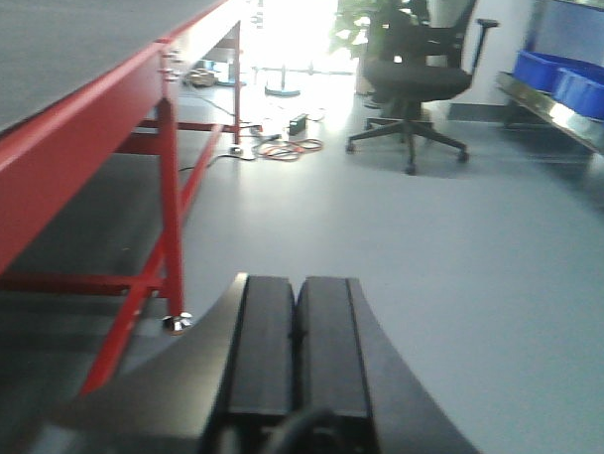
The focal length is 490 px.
- Say the depth of the spot at pixel [525, 289]. Answer in m.
- 1.67 meters.
- Work out how far the spot at pixel [594, 390] is from the camera's viewpoint. Answer in m.
- 1.31 meters.
- How far is the spot at pixel [292, 431] from where the picture was taken? Answer in m.
- 0.08 meters.
- Depth estimate for the spot at pixel [175, 185], please. Answer in m.
- 1.12 meters.
- i need the depth for the spot at pixel [558, 224]
Answer in m.
- 2.10 meters.
- In this picture, how far from the camera is the spot at pixel [14, 357]? Answer in m.
- 1.20 meters.
- Looking at this photo, what's the depth of the spot at pixel [546, 276]? Answer in m.
- 1.75 meters.
